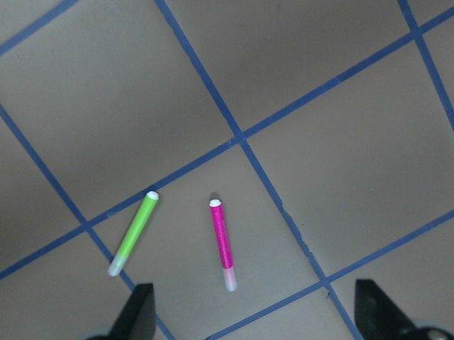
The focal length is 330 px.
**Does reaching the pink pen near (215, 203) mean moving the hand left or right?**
Looks like left.

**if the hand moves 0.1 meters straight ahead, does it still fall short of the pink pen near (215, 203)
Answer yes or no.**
Yes

